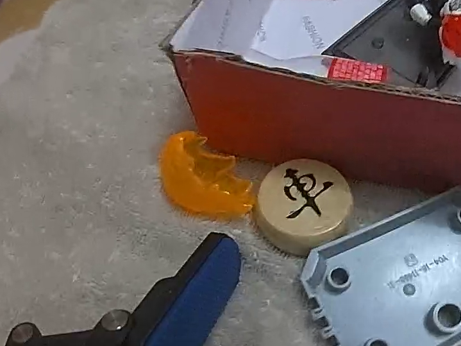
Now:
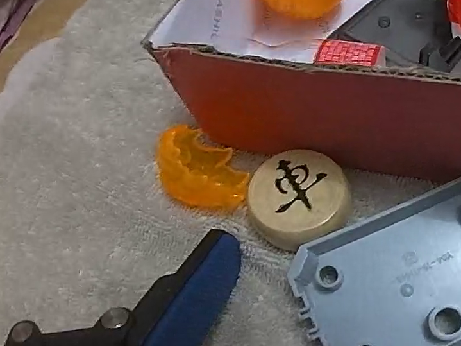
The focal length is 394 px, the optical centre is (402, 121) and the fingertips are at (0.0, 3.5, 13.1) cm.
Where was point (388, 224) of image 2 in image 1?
[390, 229]
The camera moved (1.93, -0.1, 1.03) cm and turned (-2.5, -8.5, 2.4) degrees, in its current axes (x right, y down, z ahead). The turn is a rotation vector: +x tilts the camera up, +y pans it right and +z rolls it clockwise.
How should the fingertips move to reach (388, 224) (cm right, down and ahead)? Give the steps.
Same point in image 1: (390, 229)
Lens distortion: small
Corrected for the turn = (390, 229) rotated by (2.5, 8.5, -2.4) degrees = (453, 211)
Parallax in x = 453 - 388 = 65 px
Pixels from centre = 453 - 402 = 51 px
Depth = (focal length * move right - pixels from centre * move ahead) / parallax = (394 * 1.93 - 51 * 1.03) / 65 = (760.42 - 52.53) / 65 = 707.89 / 65 = 10.9 cm
Right of the camera = (x - centre x) * depth / focal length = (388 - 402) * 10.9 / 394 = -0.4 cm
Down from the camera = (y - centre y) * depth / focal length = (224 - 121) * 10.9 / 394 = 2.8 cm
Offset = (right, down, depth) - fingertips = (-0.4, 2.8, 10.9) - (0.0, 3.5, 13.1) = (-0.4, -0.7, -2.2) cm
Is that point where the fingertips would close? maybe
